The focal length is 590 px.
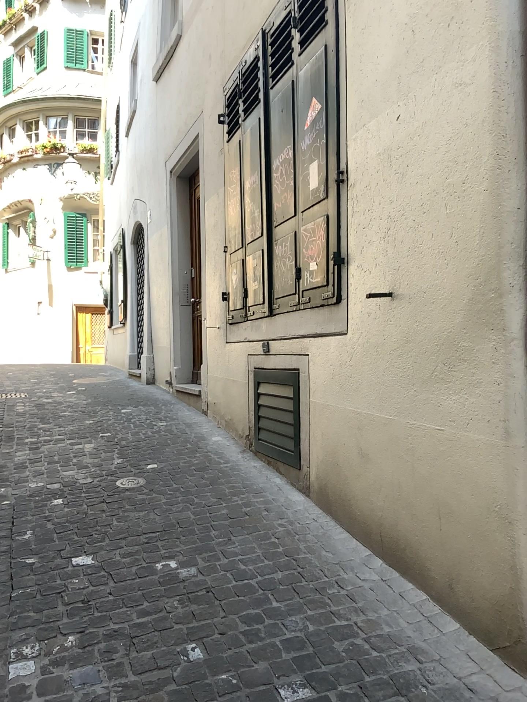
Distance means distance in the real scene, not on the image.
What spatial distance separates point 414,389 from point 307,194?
4.96 feet

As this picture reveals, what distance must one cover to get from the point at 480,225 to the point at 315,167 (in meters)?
1.49

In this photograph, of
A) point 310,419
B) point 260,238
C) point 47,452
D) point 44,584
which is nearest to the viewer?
point 44,584

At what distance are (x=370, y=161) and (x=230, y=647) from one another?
7.07ft

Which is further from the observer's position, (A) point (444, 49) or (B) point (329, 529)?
(B) point (329, 529)

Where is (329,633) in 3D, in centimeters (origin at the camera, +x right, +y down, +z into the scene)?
(24, 107, 221)

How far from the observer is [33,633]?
7.27 ft

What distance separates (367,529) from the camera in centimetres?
290

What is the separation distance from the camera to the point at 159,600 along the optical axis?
2436mm

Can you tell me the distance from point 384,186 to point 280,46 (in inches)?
77.5

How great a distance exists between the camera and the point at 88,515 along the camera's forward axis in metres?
3.31

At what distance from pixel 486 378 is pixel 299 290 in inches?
66.4

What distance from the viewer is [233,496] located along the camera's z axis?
3594 millimetres

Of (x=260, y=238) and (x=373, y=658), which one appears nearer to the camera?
(x=373, y=658)

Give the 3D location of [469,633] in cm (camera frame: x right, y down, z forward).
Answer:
(77, 107, 221)

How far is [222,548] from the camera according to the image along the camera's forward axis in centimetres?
289

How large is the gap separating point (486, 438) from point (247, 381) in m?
2.67

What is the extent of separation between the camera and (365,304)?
2.86m

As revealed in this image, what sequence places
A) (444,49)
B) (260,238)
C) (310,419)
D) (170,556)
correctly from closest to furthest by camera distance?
(444,49) → (170,556) → (310,419) → (260,238)

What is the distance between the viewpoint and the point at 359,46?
112 inches

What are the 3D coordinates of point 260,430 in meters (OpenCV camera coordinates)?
(-0.03, 0.60, 4.29)

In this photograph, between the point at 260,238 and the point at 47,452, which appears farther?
the point at 47,452

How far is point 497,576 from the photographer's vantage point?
205cm
